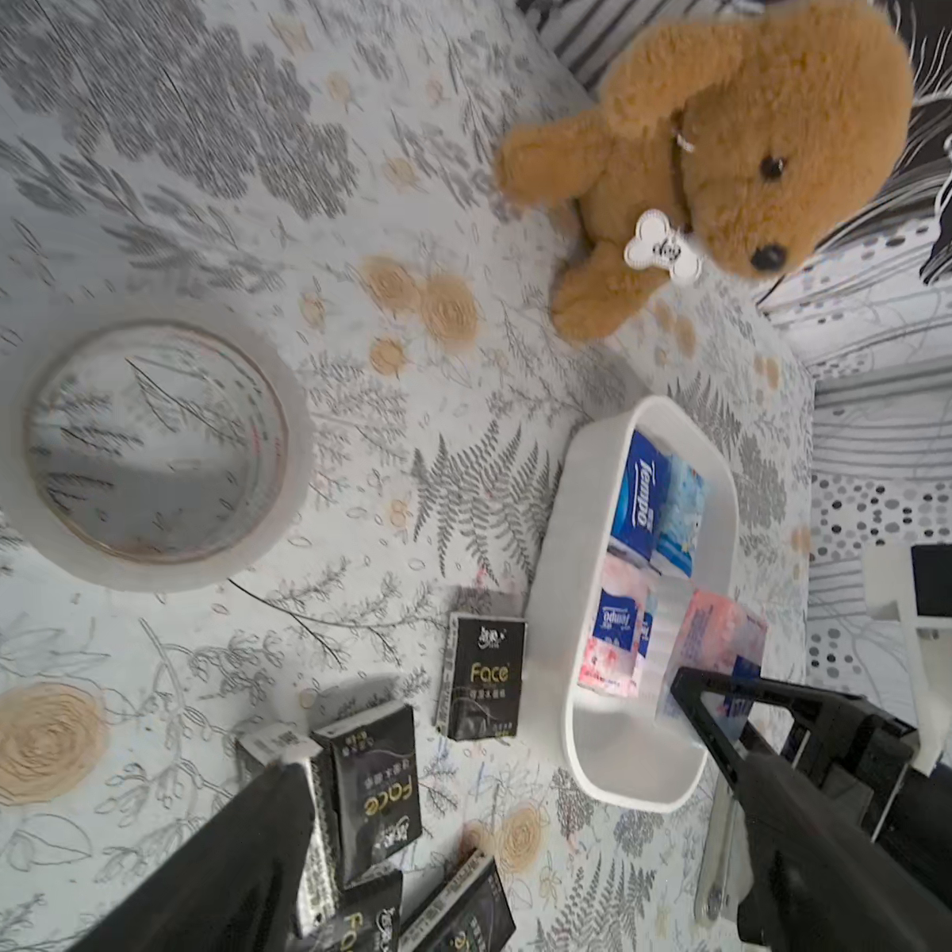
[request] how far is the tape roll seen at (x=148, y=438) in front of gripper along the direction its pointing
Give it in millimeters. Roughly is fine.
[reply] 141 millimetres
[request] Must the end effector translate rightward to align with the tissue packet seen at (x=645, y=474)?
[reply] yes
[request] What distance is the white storage box seen at (x=635, y=765) from the robot's fingertips (millimeters)? Roughly is fine.
[reply] 337 millimetres
[request] In the camera on the hand, the tape roll seen at (x=148, y=438) is how much up or down from the gripper center line (millimeters)? Roughly is fine.
[reply] 3 millimetres up
[request] Along the gripper's forward direction, how far do the fingertips have left to the tissue packet seen at (x=645, y=474) (millimeters)? Roughly is fine.
[reply] 257 millimetres
[request] Is the target, the tape roll seen at (x=148, y=438), left or right of where the fingers are?
[reply] left
